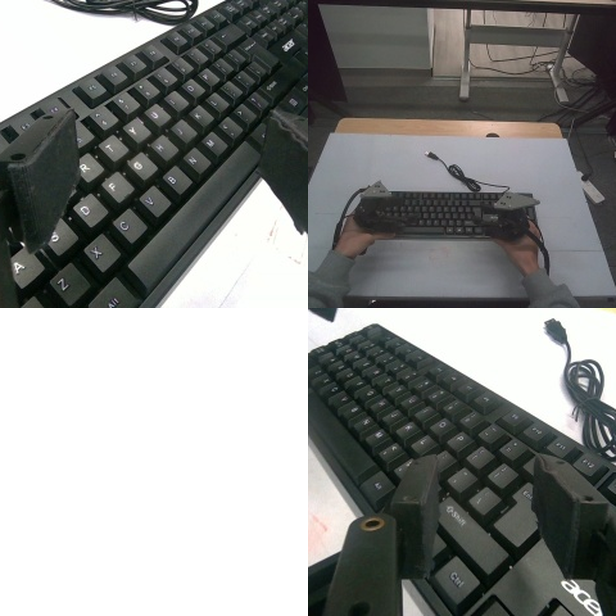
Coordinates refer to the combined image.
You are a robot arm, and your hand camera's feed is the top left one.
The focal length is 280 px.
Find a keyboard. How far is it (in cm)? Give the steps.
Position in the image: (168, 159)
Opposite edges: (84, 77), (189, 266)
Size in pixels = sqrt((189 - 84)^2 + (266 - 77)^2) = 216 px
Actual size: about 13.2 cm
Distance from the camera = focal length * actual size / size in pixels = 280 * 13.2 / 216 = 17.1 cm
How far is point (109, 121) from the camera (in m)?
0.166
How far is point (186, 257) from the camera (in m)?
0.144
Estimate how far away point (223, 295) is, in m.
0.151
